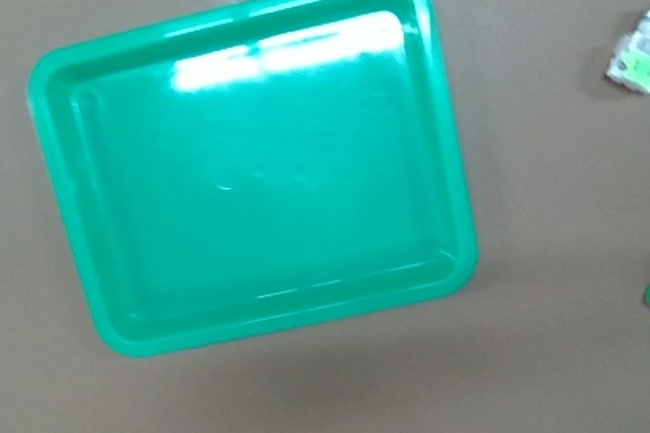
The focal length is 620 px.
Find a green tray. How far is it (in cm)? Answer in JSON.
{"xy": [256, 169], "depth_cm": 53.3}
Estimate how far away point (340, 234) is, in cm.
54.2
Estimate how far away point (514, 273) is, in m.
0.543
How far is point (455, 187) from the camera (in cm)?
49.8
